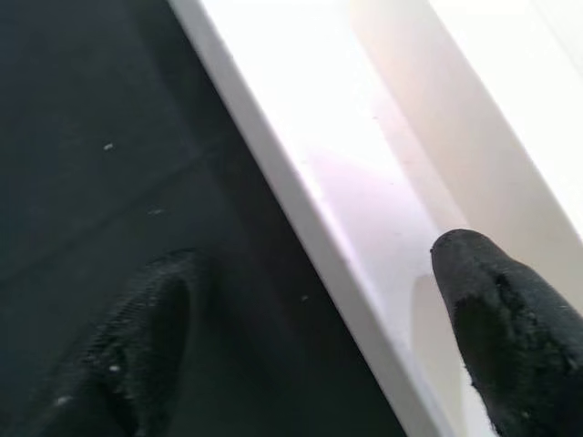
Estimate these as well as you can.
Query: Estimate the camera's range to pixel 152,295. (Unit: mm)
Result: approximately 73 mm
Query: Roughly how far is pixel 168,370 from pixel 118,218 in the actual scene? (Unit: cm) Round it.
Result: approximately 5 cm
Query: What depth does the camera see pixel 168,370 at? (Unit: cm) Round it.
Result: approximately 7 cm
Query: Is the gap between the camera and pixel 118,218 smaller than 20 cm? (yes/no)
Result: yes
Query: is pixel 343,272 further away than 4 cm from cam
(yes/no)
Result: yes
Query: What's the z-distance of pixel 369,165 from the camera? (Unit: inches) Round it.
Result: approximately 5 in
